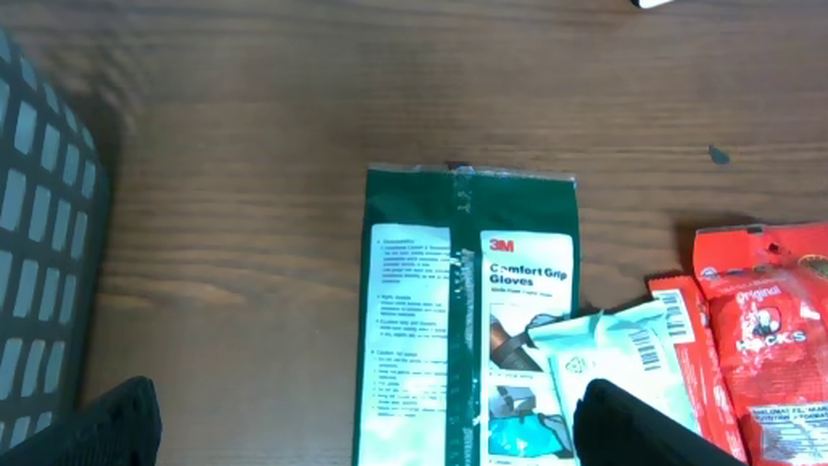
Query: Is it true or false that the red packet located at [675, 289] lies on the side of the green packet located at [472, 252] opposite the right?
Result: false
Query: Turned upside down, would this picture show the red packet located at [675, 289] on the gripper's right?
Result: no
